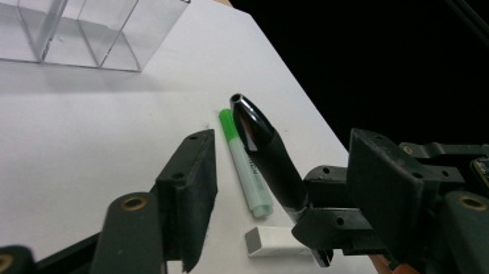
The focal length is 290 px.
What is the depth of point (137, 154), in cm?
21.7
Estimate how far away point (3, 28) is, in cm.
17.0
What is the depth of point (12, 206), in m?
0.15
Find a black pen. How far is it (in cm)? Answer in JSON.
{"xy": [270, 152], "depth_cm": 8.3}
